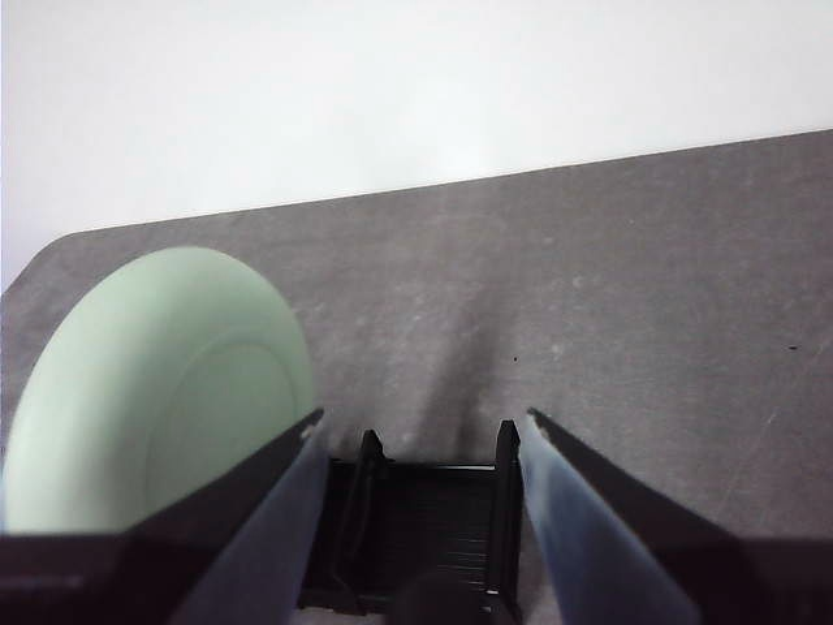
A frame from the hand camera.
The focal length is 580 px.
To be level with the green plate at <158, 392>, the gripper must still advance 13.5 cm.
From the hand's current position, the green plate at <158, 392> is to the left.
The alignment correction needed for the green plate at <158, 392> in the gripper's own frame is 12.4 cm left and 6.1 cm down.
